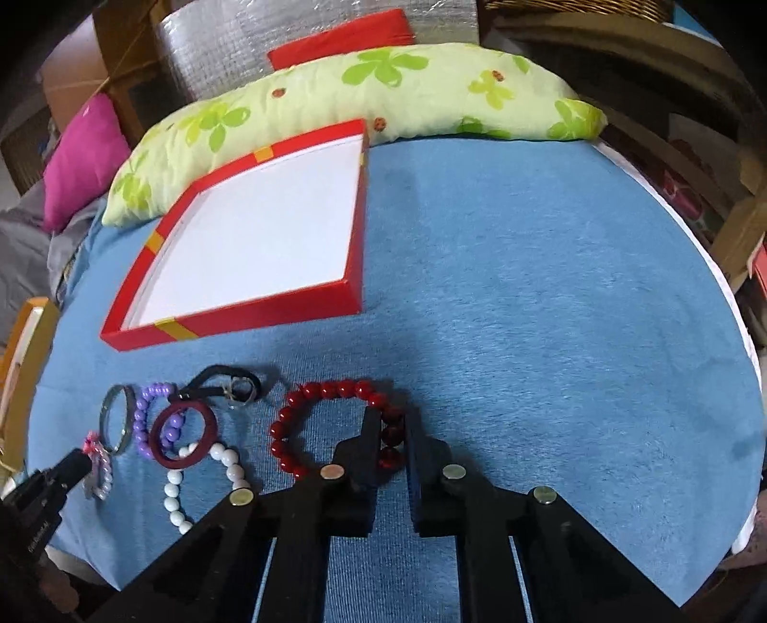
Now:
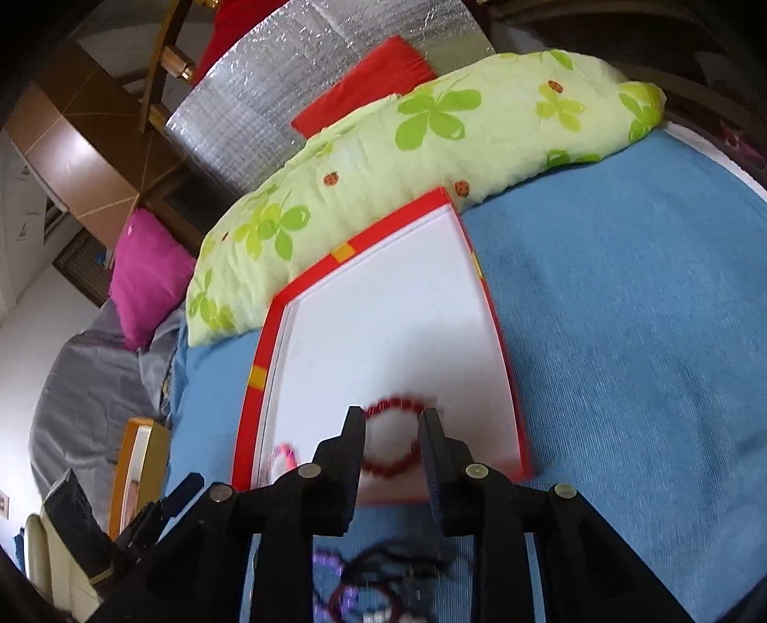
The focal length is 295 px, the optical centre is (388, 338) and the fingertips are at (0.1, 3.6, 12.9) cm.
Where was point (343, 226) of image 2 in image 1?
[272, 132]
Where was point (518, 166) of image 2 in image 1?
[434, 119]
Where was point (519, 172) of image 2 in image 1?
[433, 125]
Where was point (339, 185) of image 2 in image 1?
[283, 98]
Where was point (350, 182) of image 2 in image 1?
[292, 98]
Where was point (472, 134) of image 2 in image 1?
[405, 86]
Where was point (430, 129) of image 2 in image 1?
[373, 74]
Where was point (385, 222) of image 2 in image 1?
[306, 136]
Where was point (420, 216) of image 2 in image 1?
[336, 138]
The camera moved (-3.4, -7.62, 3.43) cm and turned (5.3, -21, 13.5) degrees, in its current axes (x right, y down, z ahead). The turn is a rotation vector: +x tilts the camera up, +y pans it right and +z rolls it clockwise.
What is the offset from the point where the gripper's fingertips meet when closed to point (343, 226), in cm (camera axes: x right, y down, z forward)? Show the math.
Match in image 1: (272, 132)
Lens distortion: too large to triangulate
Depth by eye ≈ 31.2 cm
Right of the camera ≈ -5.1 cm
Down from the camera ≈ -12.5 cm
Offset = (right, down, depth) − fingertips = (-5.1, -12.5, 31.2) − (0.1, 3.6, 12.9) = (-5.2, -16.1, 18.3) cm
If I closed now, would that point be between the fingertips? no
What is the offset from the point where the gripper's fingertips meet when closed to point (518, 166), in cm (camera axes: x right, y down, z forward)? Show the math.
Match in image 1: (434, 119)
Lens distortion: too large to triangulate
Depth by eye ≈ 23.3 cm
Right of the camera ≈ 12.8 cm
Down from the camera ≈ -16.9 cm
Offset = (right, down, depth) − fingertips = (12.8, -16.9, 23.3) − (0.1, 3.6, 12.9) = (12.7, -20.5, 10.4) cm
If I closed now, would that point be between the fingertips? no
